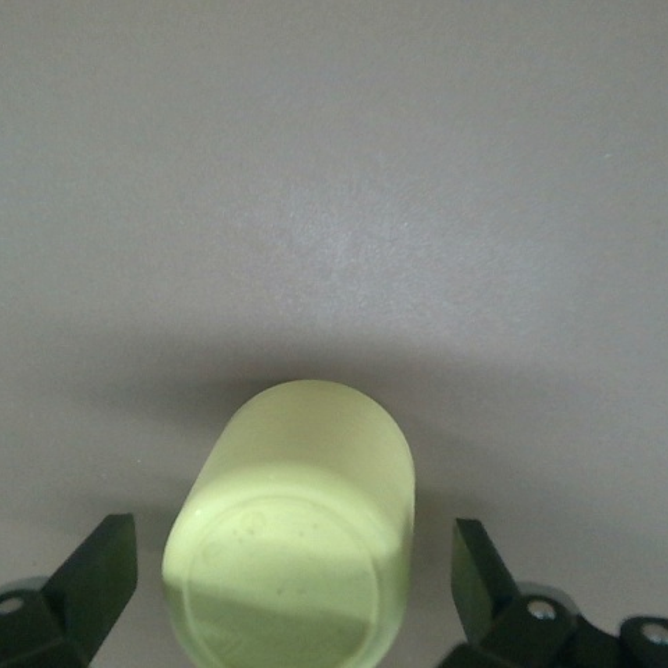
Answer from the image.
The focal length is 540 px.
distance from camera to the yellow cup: 0.12 m.
